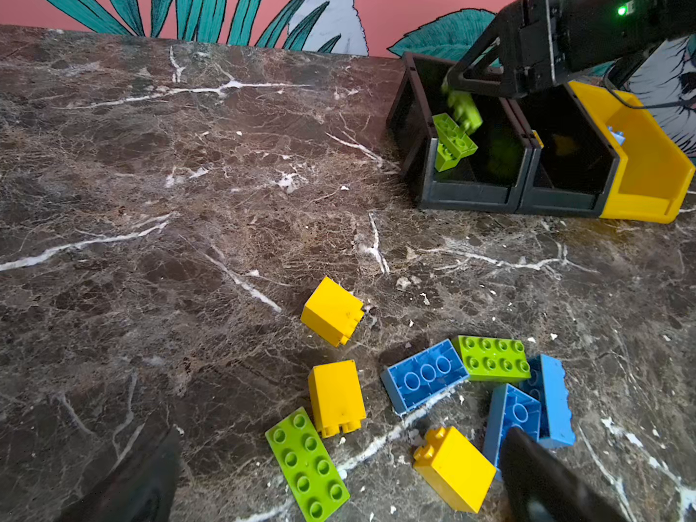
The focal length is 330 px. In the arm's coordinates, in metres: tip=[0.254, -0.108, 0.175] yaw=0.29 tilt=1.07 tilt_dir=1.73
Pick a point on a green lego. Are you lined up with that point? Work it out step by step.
Green lego: at (308, 468)
Spot straight below the gripper: (282, 473)
Offset right in the picture ≈ 0.018 m
Offset up in the picture ≈ 0.003 m
Picture right, in the arm's axes = (cos(yaw), sin(yaw)) = (cos(0.29), sin(0.29)) = (0.958, 0.286)
Picture up, in the arm's axes = (-sin(yaw), cos(yaw)) = (-0.286, 0.958)
Move = offset right × picture right + offset up × picture up = 0.018 × (0.958, 0.286) + 0.003 × (-0.286, 0.958) = (0.016, 0.008) m
Goal = tip + move = (0.254, -0.108) + (0.016, 0.008) = (0.270, -0.100) m
Length of the move = √(0.016² + 0.008²) = 0.018 m
Lined up (within 0.02 m)? 0.018 < 0.02, so yes
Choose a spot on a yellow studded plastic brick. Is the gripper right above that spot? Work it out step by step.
Yellow studded plastic brick: at (331, 315)
Spot straight below the gripper: (282, 473)
Offset right in the picture ≈ 0.029 m
Offset up in the picture ≈ 0.100 m
Picture right, in the arm's axes = (cos(yaw), sin(yaw)) = (cos(0.29), sin(0.29)) = (0.958, 0.286)
Picture up, in the arm's axes = (-sin(yaw), cos(yaw)) = (-0.286, 0.958)
Move = offset right × picture right + offset up × picture up = 0.029 × (0.958, 0.286) + 0.100 × (-0.286, 0.958) = (-0.001, 0.104) m
Goal = tip + move = (0.254, -0.108) + (-0.001, 0.104) = (0.253, -0.004) m
Length of the move = √((-0.001)² + 0.104²) = 0.104 m
Lined up (within 0.02 m)? 0.104 ≥ 0.02, so no
